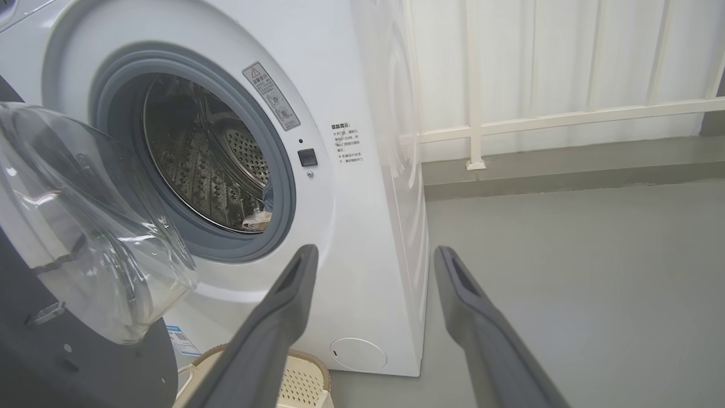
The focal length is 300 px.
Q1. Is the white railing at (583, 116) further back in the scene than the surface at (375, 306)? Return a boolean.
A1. true

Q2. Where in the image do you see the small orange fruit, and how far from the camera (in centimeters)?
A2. can't see any small orange fruit

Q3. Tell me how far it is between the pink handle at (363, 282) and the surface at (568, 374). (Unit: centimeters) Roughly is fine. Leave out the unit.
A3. no pink handle in view

